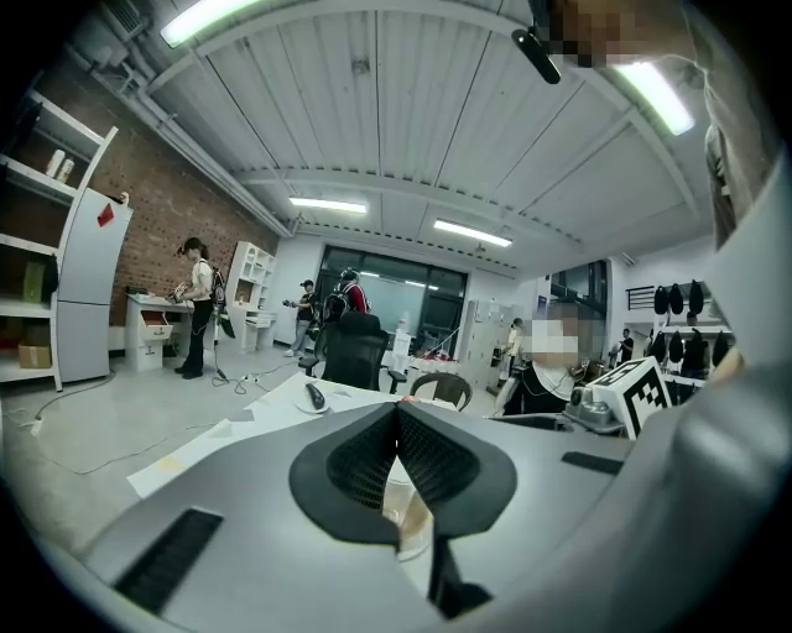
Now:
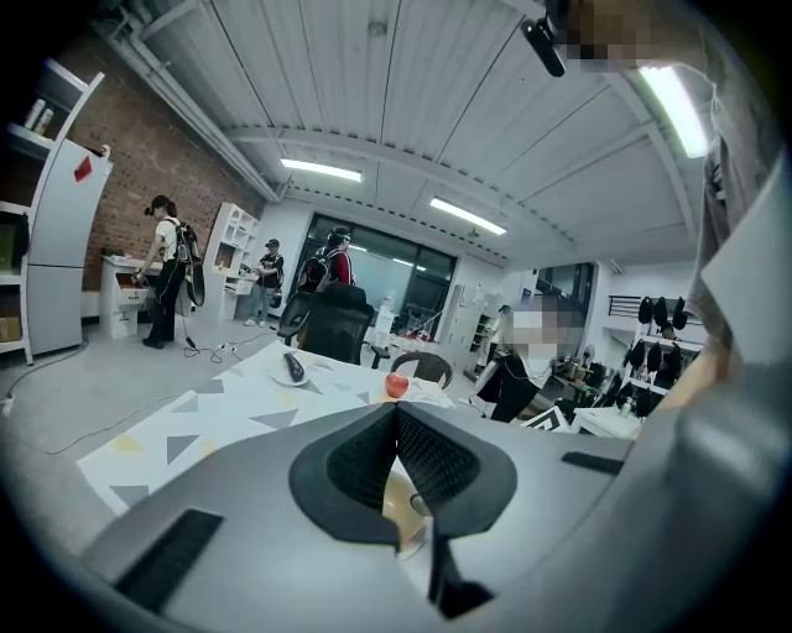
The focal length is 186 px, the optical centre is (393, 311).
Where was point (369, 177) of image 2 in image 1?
[373, 207]
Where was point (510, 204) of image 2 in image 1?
[511, 216]
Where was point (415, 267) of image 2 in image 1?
[427, 287]
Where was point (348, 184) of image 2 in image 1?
[354, 216]
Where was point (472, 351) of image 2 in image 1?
[493, 366]
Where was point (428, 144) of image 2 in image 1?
[425, 169]
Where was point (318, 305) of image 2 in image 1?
[335, 335]
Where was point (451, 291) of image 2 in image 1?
[465, 307]
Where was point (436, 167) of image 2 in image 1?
[435, 190]
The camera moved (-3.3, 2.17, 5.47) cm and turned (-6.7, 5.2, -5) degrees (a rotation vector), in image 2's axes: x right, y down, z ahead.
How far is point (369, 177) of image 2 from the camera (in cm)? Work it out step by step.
Match in image 1: (373, 207)
Lens distortion: too large to triangulate
Depth ~ 260.8 cm
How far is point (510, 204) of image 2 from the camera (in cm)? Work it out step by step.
Match in image 1: (511, 216)
Lens distortion: too large to triangulate
Depth ~ 212.2 cm
